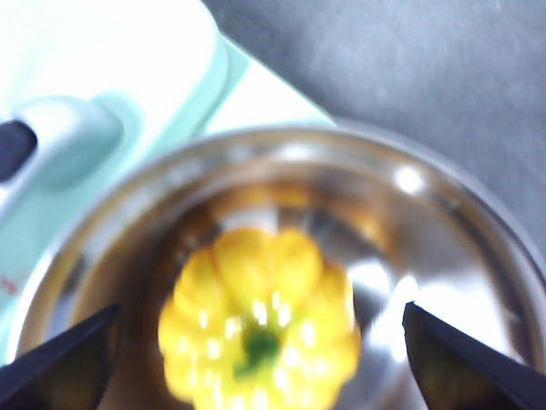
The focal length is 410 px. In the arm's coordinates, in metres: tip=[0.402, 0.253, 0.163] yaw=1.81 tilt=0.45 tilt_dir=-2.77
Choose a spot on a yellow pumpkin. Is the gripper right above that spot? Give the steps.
Yellow pumpkin: at (260, 329)
Spot straight below the gripper: (267, 307)
Gap right in the image ~ -0.002 m
Gap up in the image ~ -0.008 m
Image right, in the arm's axes = (cos(yaw), sin(yaw)) = (cos(1.81), sin(1.81)) = (-0.237, 0.972)
Image up, in the arm's axes = (-sin(yaw), cos(yaw)) = (-0.972, -0.237)
Move = gap right * image right + gap up * image up = -0.002 * (-0.237, 0.972) + (-0.008) * (-0.972, -0.237) = (0.008, 0.000) m
Target = tip + move = (0.402, 0.253) + (0.008, 0.000) = (0.410, 0.253) m
Length of the move = sqrt(0.008**2 + 0.000**2) = 0.008 m
Lined up (within 0.02 m)? 0.008 < 0.02, so yes
